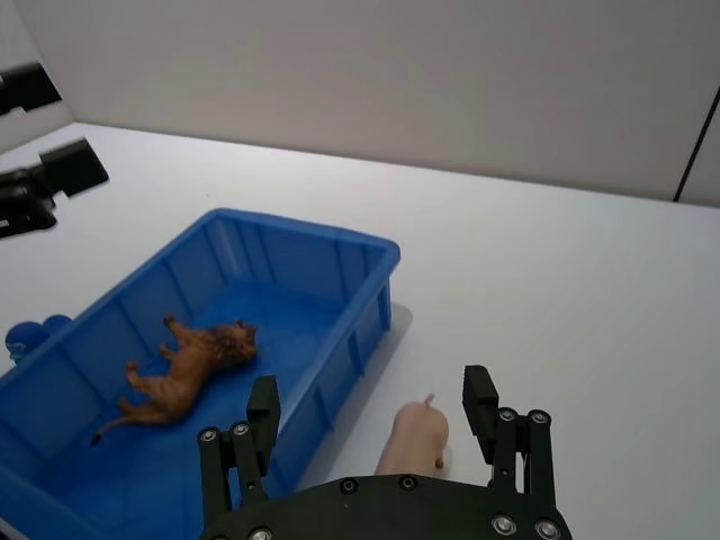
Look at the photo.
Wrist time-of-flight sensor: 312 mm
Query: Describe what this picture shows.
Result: A black gripper is held over a white table with a pale pink toy animal between its fingers and a brown toy lion lying on its side in a blue plastic bin.
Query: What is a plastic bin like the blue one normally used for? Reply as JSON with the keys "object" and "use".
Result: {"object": "blue plastic bin", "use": "holding and storing items"}
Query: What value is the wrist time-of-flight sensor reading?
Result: 312 mm
Query: Which is the closer of the two, the blue box at (305, 225) or point (350, 408)?
Result: point (350, 408)
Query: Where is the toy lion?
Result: In the blue bin
